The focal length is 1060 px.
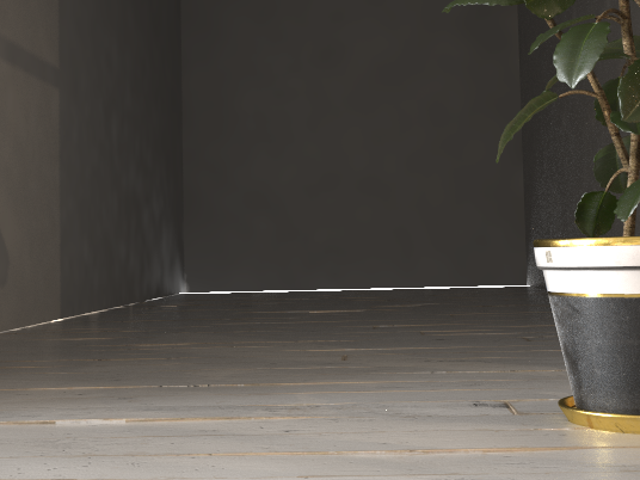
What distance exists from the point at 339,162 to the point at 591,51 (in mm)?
6601

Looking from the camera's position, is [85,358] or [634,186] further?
[85,358]

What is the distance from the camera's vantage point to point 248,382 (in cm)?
234

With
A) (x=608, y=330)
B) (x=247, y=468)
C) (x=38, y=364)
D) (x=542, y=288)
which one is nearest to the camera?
(x=247, y=468)

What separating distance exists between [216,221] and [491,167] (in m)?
2.17

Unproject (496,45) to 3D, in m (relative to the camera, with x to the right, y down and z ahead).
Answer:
(1.37, -1.51, 8.12)

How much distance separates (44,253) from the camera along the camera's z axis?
15.5ft

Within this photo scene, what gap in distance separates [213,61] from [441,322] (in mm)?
4656

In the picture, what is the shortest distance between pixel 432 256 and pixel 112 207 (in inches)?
117

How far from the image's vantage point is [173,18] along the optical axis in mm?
7938

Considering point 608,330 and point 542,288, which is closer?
point 608,330

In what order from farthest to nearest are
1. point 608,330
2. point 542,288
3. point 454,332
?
point 542,288 > point 454,332 > point 608,330

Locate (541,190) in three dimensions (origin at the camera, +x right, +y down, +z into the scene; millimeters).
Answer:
(1525, -342, 7235)

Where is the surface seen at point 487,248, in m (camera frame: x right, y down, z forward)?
(1.29, 0.07, 8.11)

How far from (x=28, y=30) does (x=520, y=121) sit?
10.6 ft

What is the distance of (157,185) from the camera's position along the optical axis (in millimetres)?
7225

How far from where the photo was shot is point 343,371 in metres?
2.51

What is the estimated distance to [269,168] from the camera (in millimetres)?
8206

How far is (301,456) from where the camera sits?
1.50 meters

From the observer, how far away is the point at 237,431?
1.72m

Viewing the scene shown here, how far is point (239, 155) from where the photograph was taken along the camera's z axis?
8216 millimetres

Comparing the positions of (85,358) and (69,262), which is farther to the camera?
(69,262)

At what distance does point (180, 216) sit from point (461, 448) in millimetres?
6732
